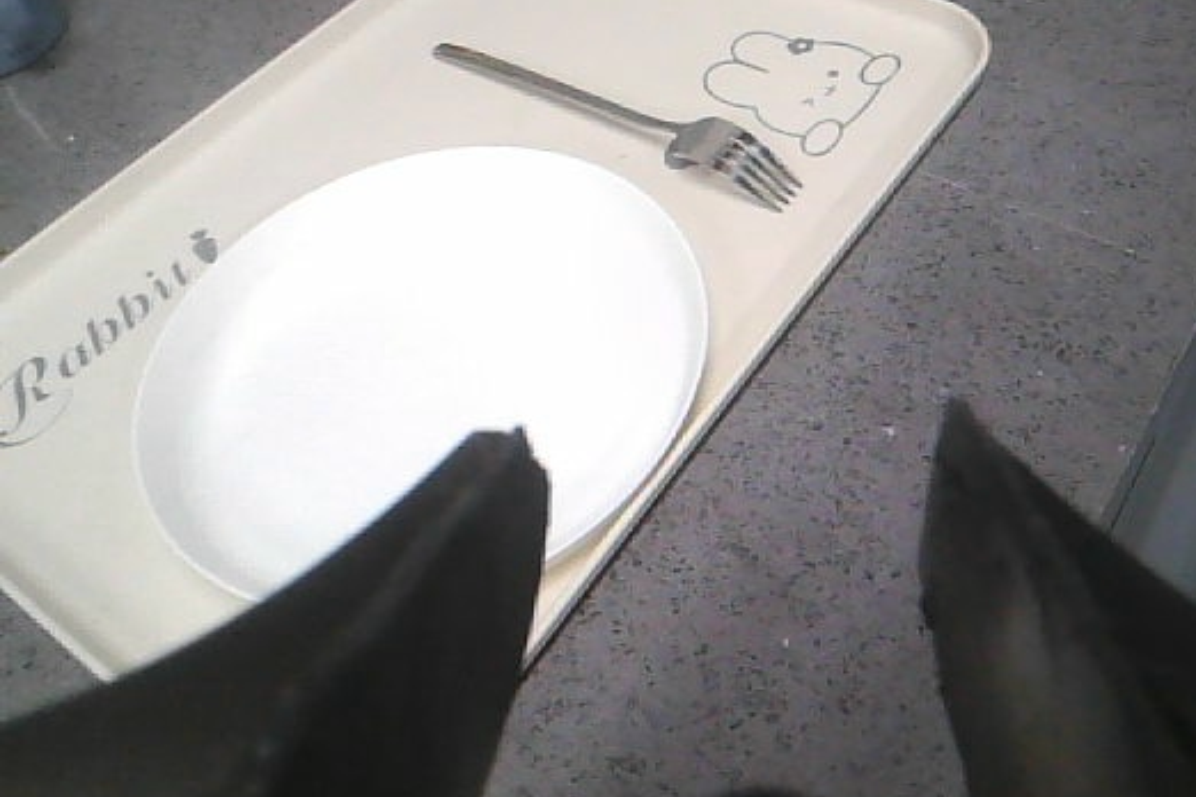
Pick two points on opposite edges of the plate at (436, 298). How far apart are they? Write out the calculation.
True size ≈ 18.1 cm
Edge pixels: (138, 400), (706, 329)
Size in the image = √((706 - 138)² + (400 - 329)²) = 572 px
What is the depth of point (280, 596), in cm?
8.2
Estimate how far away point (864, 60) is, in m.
0.470
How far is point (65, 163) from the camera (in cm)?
47.4
